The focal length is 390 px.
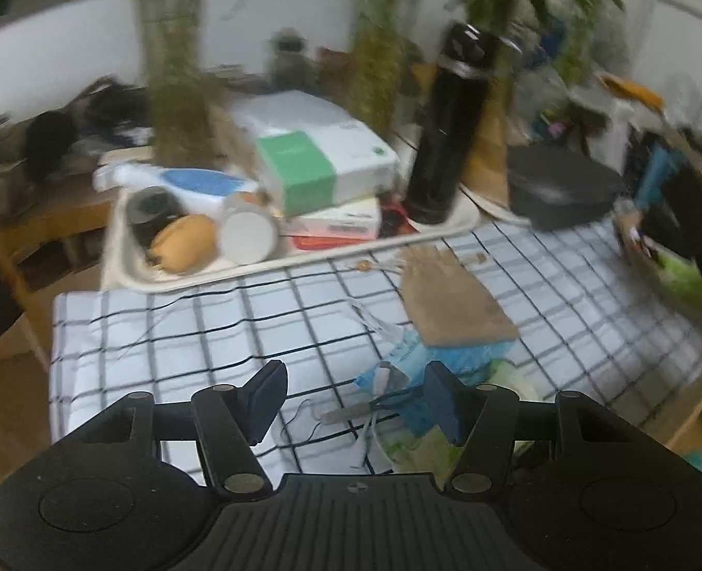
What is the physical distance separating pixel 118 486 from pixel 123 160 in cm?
52.6

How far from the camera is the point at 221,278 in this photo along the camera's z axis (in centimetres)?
34.5

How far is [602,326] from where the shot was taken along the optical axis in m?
0.37

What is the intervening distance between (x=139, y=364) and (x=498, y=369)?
28.1 cm

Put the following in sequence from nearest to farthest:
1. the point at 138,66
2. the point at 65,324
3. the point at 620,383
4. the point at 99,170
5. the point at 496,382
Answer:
1. the point at 496,382
2. the point at 65,324
3. the point at 620,383
4. the point at 99,170
5. the point at 138,66

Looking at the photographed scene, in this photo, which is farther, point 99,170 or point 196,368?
point 99,170

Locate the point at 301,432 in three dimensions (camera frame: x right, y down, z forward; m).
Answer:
(-0.037, 0.107, 0.265)

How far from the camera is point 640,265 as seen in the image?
0.45 metres

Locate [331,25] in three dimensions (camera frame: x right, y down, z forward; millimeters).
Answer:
(-53, -683, 844)

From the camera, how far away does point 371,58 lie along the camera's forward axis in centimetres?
43.1

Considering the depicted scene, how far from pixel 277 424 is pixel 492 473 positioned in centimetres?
23.0

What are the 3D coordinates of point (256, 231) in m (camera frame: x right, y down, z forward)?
(-0.087, -0.050, 0.344)

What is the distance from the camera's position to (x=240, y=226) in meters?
0.34

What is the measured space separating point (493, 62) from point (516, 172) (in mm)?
173

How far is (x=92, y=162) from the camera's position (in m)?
0.51

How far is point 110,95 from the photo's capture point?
551mm

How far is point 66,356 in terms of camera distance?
0.27 meters

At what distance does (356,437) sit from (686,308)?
505mm

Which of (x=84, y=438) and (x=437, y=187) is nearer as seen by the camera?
(x=84, y=438)

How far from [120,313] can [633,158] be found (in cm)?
83.4

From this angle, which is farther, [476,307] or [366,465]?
[476,307]

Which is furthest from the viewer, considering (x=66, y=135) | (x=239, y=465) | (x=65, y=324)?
(x=66, y=135)

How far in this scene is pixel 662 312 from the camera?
15.77 inches
